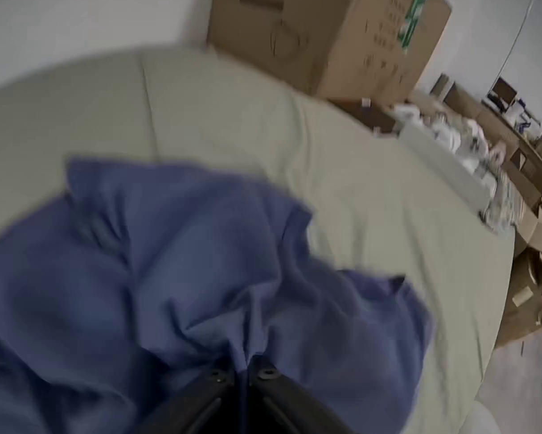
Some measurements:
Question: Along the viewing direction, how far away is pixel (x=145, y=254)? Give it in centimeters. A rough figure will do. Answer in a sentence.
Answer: The distance between the lens and pixel (x=145, y=254) is 15 cm.

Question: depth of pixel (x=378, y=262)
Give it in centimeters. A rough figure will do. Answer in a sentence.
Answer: From where the picture was taken, pixel (x=378, y=262) is about 27 cm away.

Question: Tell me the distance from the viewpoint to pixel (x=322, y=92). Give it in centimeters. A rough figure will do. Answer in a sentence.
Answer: Along the camera's viewing axis, pixel (x=322, y=92) is 58 cm out.

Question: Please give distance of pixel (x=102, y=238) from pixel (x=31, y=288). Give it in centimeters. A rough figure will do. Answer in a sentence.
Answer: Pixel (x=102, y=238) and pixel (x=31, y=288) are 7 cm apart.

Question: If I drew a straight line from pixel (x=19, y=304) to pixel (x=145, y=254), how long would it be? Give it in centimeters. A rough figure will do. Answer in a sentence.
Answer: The distance of pixel (x=19, y=304) from pixel (x=145, y=254) is about 11 cm.

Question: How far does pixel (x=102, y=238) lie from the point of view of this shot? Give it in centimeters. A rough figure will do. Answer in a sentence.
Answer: The camera is separated from pixel (x=102, y=238) by 16 cm.

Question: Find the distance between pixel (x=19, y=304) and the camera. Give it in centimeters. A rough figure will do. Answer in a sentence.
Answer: Pixel (x=19, y=304) lies at roughly 11 cm from the camera.

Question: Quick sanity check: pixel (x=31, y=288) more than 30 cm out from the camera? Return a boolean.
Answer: false

